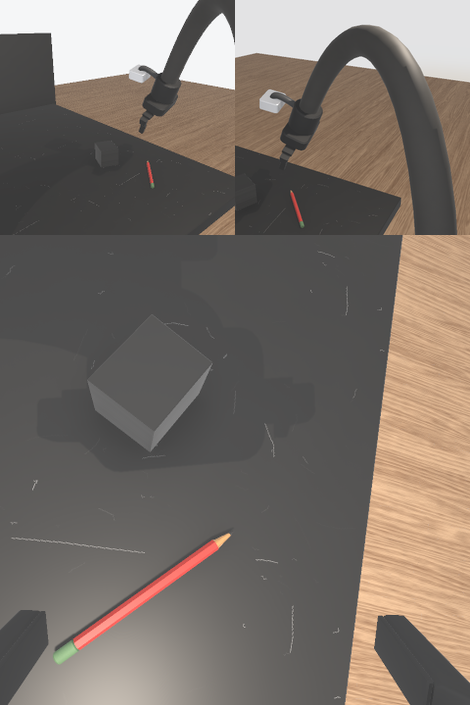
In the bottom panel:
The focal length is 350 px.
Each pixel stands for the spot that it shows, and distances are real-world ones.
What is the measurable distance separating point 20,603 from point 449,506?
1.465 m

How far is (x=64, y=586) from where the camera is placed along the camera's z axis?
0.775 ft

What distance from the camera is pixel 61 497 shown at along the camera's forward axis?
0.247 metres

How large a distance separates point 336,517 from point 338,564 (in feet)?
0.129

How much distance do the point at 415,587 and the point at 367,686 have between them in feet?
1.185

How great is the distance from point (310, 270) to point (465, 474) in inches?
52.70

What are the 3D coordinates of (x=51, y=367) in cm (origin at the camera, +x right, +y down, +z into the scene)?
(-14.4, -8.0, 26.4)

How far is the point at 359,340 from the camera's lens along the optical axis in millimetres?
356

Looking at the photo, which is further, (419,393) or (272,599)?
(419,393)

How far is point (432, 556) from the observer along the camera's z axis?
1282 millimetres

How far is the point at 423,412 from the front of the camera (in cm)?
140.9

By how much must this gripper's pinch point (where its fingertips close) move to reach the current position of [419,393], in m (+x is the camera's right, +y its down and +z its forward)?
(0.731, -0.355, 1.313)

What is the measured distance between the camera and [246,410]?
30.5 centimetres

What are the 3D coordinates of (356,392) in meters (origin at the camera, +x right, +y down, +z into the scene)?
(0.115, -0.075, 0.342)

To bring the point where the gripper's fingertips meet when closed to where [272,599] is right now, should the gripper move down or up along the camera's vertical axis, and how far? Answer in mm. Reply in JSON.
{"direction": "down", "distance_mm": 51}

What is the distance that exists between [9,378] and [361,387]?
0.307 meters

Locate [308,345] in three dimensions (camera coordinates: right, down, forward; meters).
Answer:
(0.069, -0.119, 0.338)

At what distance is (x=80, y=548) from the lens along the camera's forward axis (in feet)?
0.801

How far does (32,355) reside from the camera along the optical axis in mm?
262

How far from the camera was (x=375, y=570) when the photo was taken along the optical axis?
120.7cm

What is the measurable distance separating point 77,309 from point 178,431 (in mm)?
131
